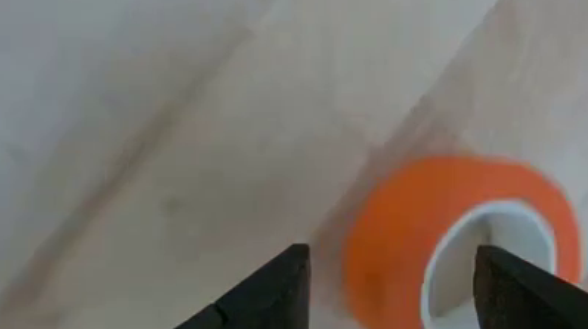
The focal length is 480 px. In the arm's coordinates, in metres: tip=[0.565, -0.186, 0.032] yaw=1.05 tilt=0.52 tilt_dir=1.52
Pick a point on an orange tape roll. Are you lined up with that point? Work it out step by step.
Orange tape roll: pixel (448, 194)
Spot straight below the gripper: (373, 251)
Gap right in the image ≈ 0.016 m
Gap up in the image ≈ 0.014 m
Image right, in the arm's axes = (cos(yaw), sin(yaw)) = (cos(1.05), sin(1.05)) = (0.498, 0.867)
Image up, in the arm's axes = (-sin(yaw), cos(yaw)) = (-0.867, 0.498)
Move = gap right × image right + gap up × image up = 0.016 × (0.498, 0.867) + 0.014 × (-0.867, 0.498) = (-0.004, 0.021) m
Goal = tip + move = (0.565, -0.186) + (-0.004, 0.021) = (0.561, -0.165) m
Distance to move = √((-0.004)² + 0.021²) = 0.021 m
Lined up (within 0.02 m)? 0.021 ≥ 0.02, so no
